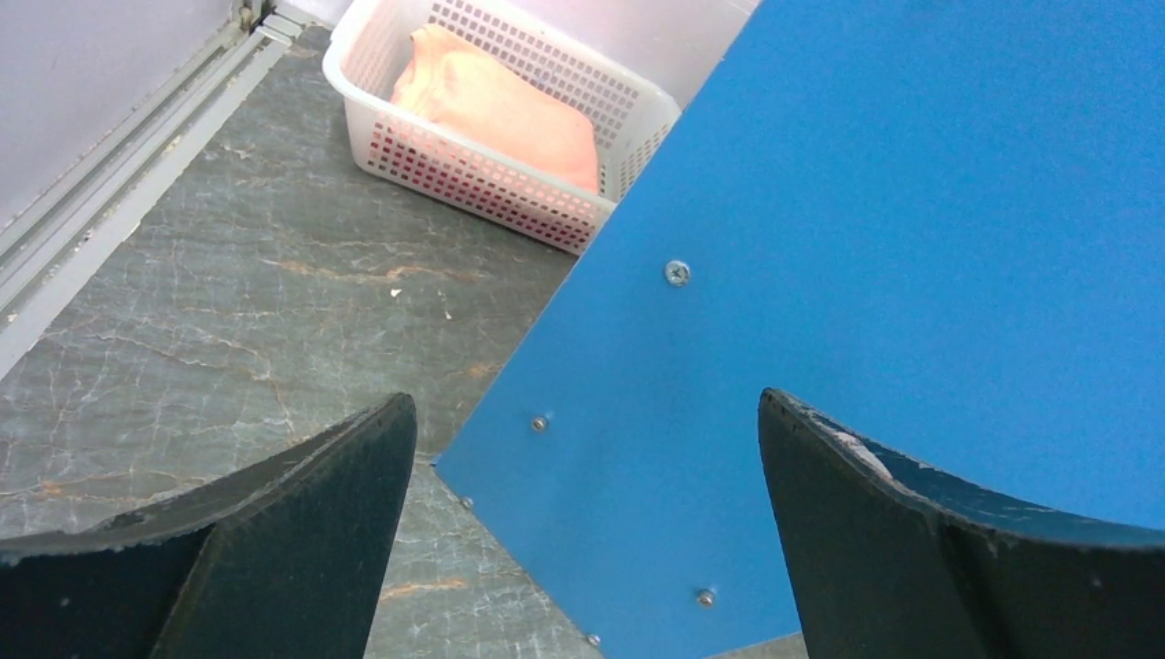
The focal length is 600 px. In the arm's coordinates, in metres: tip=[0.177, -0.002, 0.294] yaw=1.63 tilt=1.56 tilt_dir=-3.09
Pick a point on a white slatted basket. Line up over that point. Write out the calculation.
White slatted basket: pixel (405, 150)
Spot straight below the gripper: (369, 638)
Error right in the picture ≈ -0.063 m (as if seen from straight overhead; perspective puts the point's pixel right of the landing spot)
Error up in the picture ≈ 0.370 m
Picture right, in the arm's axes = (cos(yaw), sin(yaw)) = (cos(1.63), sin(1.63)) = (-0.059, 0.998)
Picture up, in the arm's axes = (-sin(yaw), cos(yaw)) = (-0.998, -0.059)
Move = error right · picture right + error up · picture up = -0.063 · (-0.059, 0.998) + 0.370 · (-0.998, -0.059) = (-0.366, -0.085) m
Goal = tip + move = (0.177, -0.002) + (-0.366, -0.085) = (-0.189, -0.087) m
Length of the move = √((-0.366)² + (-0.085)²) = 0.376 m
Lined up to begin with (within 0.02 m)? 0.376 ≥ 0.02, so no
